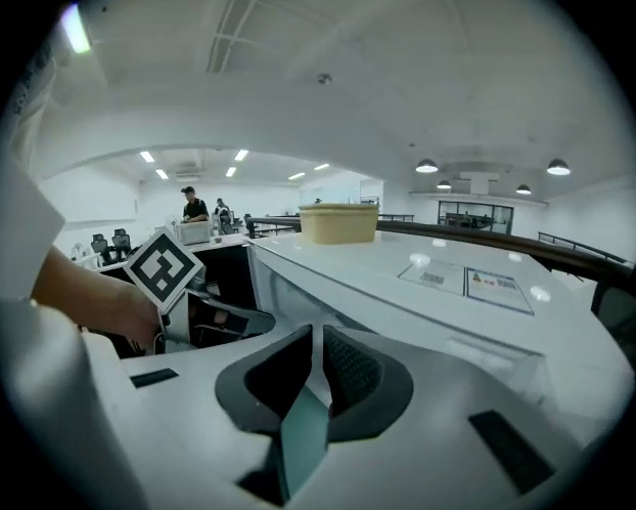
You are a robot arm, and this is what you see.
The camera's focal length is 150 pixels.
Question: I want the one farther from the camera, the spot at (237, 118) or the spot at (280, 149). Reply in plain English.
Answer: Between the spot at (237, 118) and the spot at (280, 149), the greater distance from the camera belongs to the spot at (280, 149).

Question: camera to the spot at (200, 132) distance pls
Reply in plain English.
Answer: The spot at (200, 132) lies at roughly 1.65 m from the camera.

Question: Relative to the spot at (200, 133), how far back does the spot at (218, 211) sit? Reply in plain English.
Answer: The range offset of the spot at (218, 211) beyond the spot at (200, 133) is 1.17 m.

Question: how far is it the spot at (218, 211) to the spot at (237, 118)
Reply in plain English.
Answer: The real-world distance between the spot at (218, 211) and the spot at (237, 118) is approximately 1.80 m.

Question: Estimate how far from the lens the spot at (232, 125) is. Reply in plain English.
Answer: Looking through the camera, the spot at (232, 125) is about 1.84 m away.

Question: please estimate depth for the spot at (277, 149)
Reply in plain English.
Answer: From the lens, the spot at (277, 149) is about 2.43 m away.

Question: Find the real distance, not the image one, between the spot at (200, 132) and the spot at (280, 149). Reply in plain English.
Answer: Straight-line distance, the spot at (200, 132) to the spot at (280, 149): 1.38 m.

